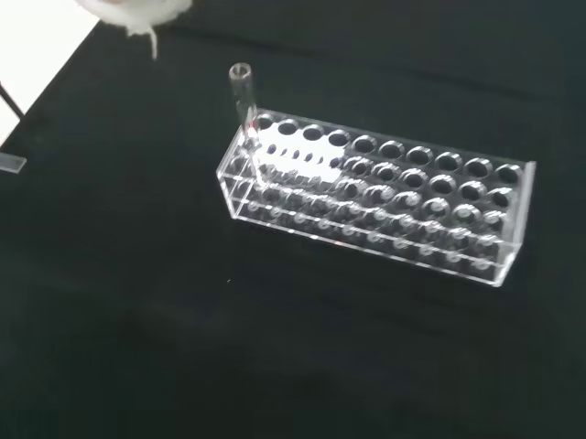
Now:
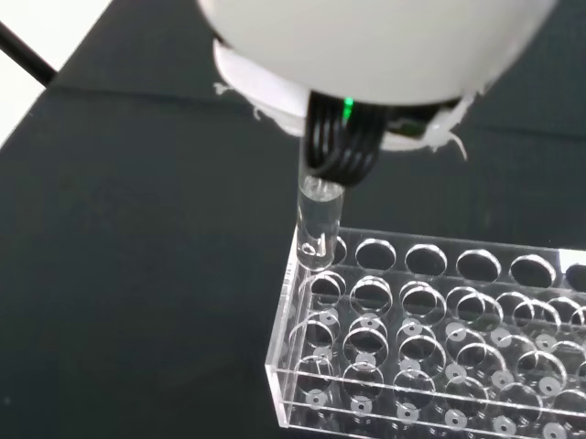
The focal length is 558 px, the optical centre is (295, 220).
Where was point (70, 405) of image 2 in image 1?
[107, 197]
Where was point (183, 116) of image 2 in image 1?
[194, 34]
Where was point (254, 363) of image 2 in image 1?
[210, 187]
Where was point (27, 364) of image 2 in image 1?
[85, 175]
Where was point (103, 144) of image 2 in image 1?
[139, 49]
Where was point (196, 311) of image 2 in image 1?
[182, 156]
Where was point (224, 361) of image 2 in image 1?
[194, 184]
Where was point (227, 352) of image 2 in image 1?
[196, 180]
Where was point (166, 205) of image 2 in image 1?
[174, 92]
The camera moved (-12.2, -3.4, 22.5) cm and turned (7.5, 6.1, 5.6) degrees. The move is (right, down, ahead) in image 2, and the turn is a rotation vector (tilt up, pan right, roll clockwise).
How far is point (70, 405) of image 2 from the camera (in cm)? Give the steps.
In image 1: (107, 197)
Lens distortion: small
Corrected for the turn = (107, 197) rotated by (-7.5, -6.1, -5.6) degrees = (39, 293)
Shift in y = 293 - 405 = -112 px
Pixels from centre = 293 - 220 = 73 px
Depth = (focal length × move down - pixels from centre × move ahead) / shift = (558 × (-3.4) - 73 × 22.5) / (-112) = (-1897.2 - 1642.5) / (-112) = -3539.7 / (-112) = 31.6 cm
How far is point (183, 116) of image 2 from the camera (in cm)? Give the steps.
In image 1: (194, 34)
Lens distortion: small
Corrected for the turn = (194, 34) rotated by (-7.5, -6.1, -5.6) degrees = (121, 122)
Shift in x = 121 - 183 = -62 px
Pixels from centre = 121 - 295 = -174 px
Depth = (focal length × move right - pixels from centre × move ahead) / shift = (558 × (-12.2) - (-174) × 22.5) / (-62) = (-6807.6 - (-3915)) / (-62) = -2892.6 / (-62) = 46.7 cm
